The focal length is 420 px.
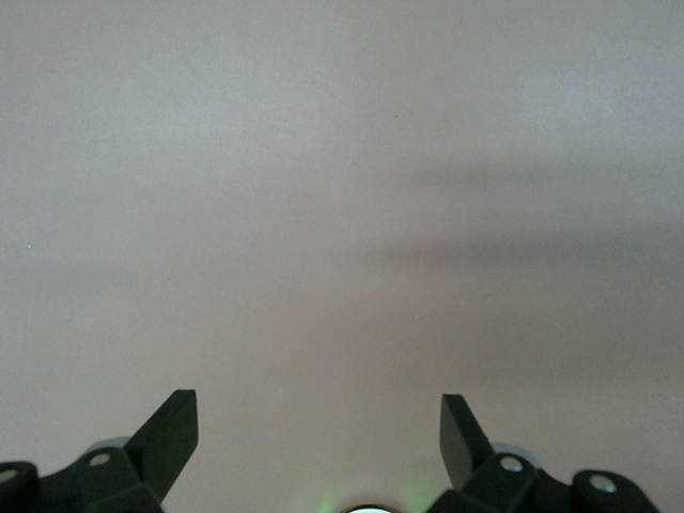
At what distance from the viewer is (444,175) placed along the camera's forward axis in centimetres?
53.4

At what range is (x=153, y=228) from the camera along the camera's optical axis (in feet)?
1.846

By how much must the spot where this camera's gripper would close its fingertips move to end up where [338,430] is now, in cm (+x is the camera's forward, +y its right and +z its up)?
(48.0, -0.1, -20.2)

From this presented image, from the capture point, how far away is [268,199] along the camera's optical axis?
54.8 cm

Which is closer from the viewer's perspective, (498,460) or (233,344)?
(498,460)

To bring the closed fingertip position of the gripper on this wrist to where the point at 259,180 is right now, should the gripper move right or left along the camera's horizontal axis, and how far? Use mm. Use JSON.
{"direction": "left", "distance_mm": 102}

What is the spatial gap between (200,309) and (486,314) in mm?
408

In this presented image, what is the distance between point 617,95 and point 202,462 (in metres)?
0.793

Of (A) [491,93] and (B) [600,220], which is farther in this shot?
(B) [600,220]

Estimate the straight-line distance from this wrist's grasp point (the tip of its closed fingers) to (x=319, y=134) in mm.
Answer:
423

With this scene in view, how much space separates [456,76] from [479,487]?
1.648 ft

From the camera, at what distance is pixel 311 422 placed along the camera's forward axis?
0.642 m

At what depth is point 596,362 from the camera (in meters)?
0.601

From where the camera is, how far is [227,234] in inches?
22.15

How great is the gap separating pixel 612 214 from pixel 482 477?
0.556 m

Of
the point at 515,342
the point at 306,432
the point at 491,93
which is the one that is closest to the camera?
the point at 491,93

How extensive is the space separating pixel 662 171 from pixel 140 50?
0.672 meters

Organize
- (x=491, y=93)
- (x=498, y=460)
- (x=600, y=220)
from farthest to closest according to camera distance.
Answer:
(x=600, y=220) → (x=491, y=93) → (x=498, y=460)

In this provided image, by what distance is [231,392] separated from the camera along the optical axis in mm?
631

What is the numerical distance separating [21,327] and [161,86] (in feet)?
1.364

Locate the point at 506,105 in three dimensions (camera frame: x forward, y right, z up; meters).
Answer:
(0.509, 0.199, 0.193)

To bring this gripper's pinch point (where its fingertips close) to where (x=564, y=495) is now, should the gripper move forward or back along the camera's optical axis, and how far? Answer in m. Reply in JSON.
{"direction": "back", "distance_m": 0.065}

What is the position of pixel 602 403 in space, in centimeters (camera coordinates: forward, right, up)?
(62.0, 38.8, -21.5)

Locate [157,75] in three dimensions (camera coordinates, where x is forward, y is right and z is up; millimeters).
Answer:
(509, -233, 230)

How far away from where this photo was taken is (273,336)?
1.978ft

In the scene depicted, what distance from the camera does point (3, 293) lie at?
59.4 cm
